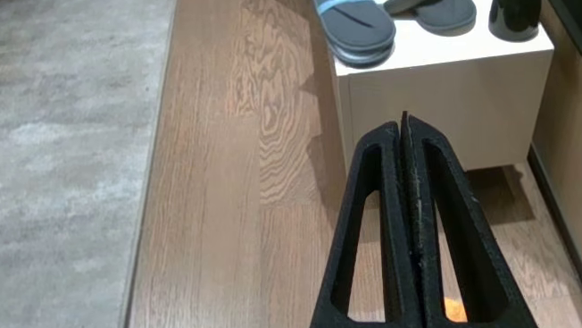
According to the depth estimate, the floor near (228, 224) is 1.28 metres from the camera.
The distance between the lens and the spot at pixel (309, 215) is 1.27 metres.
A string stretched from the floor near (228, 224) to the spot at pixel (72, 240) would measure 0.34 metres.
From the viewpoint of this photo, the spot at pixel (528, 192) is 1.23 metres away.
